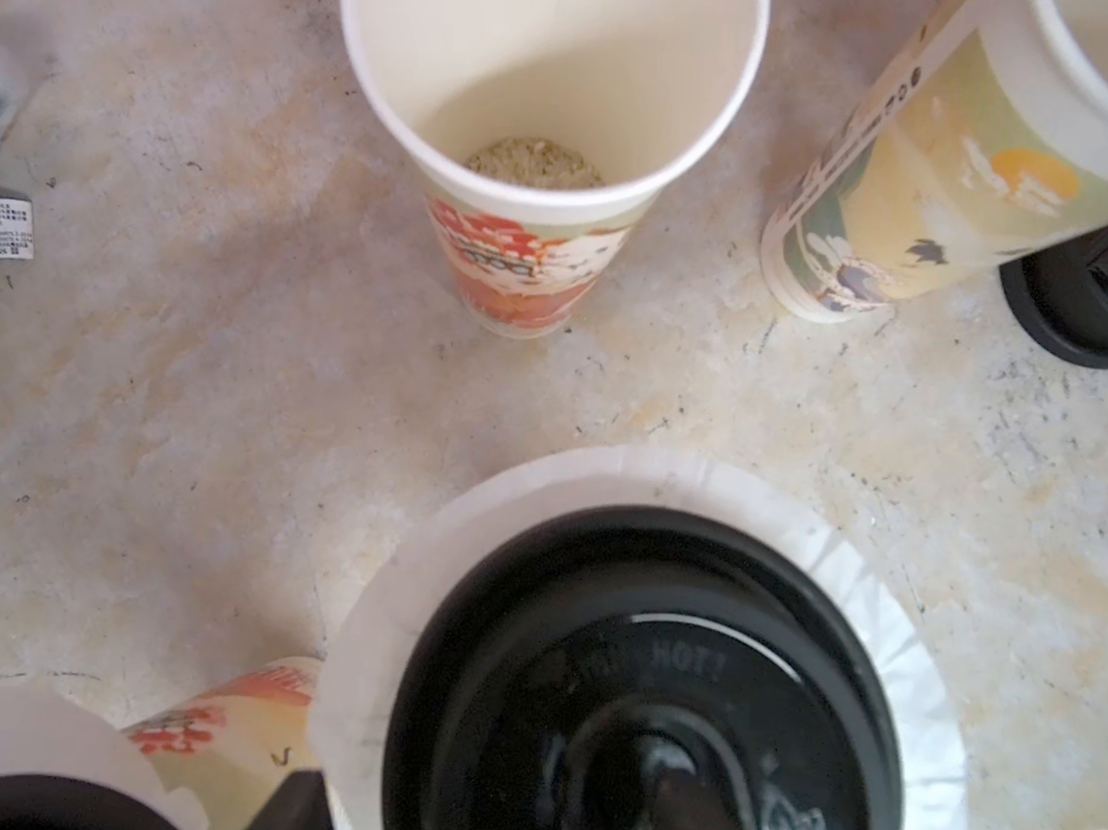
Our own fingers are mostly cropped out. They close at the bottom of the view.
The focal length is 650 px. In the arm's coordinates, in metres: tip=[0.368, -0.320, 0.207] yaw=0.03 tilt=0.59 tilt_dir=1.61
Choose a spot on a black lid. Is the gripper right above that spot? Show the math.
Black lid: at (629, 628)
Spot straight below the gripper: (484, 793)
Gap right in the image ≈ 0.023 m
Gap up in the image ≈ 0.023 m
Image right, in the arm's axes = (cos(yaw), sin(yaw)) = (cos(0.03), sin(0.03)) = (1.000, 0.030)
Image up, in the arm's axes = (-sin(yaw), cos(yaw)) = (-0.030, 1.000)
Move = gap right × image right + gap up × image up = 0.023 × (1.000, 0.030) + 0.023 × (-0.030, 1.000) = (0.022, 0.024) m
New position = tip + move = (0.368, -0.320) + (0.022, 0.024) = (0.390, -0.296) m
Distance to move = √(0.022² + 0.024²) = 0.033 m
Lined up (within 0.02 m)? 0.033 ≥ 0.02, so no
